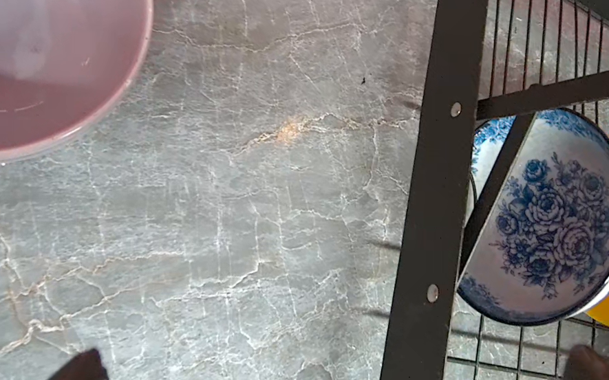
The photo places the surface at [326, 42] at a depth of 0.294 metres.
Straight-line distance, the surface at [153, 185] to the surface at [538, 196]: 0.217 metres.
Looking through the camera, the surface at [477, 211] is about 0.247 metres away.
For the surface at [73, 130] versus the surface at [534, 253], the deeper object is the surface at [534, 253].
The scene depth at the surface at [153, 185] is 0.250 metres.
